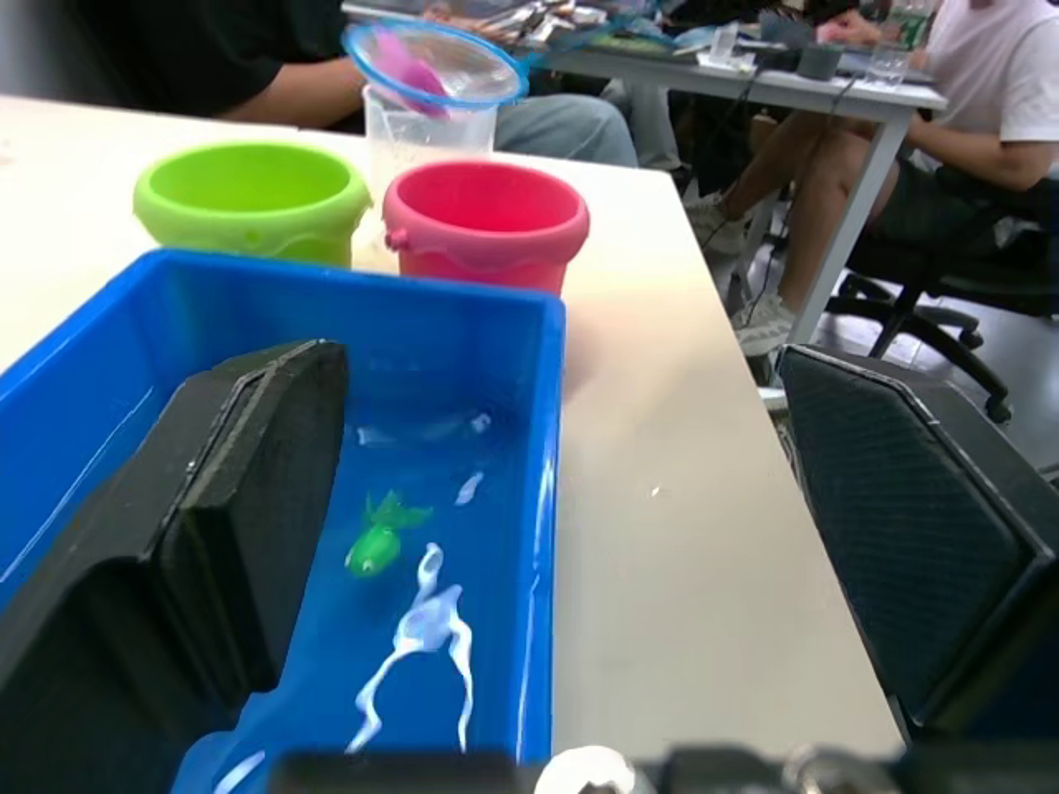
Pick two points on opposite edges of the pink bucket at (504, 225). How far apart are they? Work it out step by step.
Physical size: about 10.7 cm
Edge pixels: (382, 210), (586, 235)
Size in pixels = sqrt((586 - 382)^2 + (235 - 210)^2) = 206 px
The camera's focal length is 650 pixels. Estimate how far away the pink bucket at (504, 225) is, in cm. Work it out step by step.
Depth = focal length * physical size / size in pixels = 650 * 10.7 / 206 = 33.8 cm
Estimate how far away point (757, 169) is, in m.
1.563
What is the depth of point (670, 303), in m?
0.468
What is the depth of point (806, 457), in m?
0.093
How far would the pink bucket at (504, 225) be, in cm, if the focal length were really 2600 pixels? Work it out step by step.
Depth = focal length * physical size / size in pixels = 2600 * 10.7 / 206 = 135.0 cm
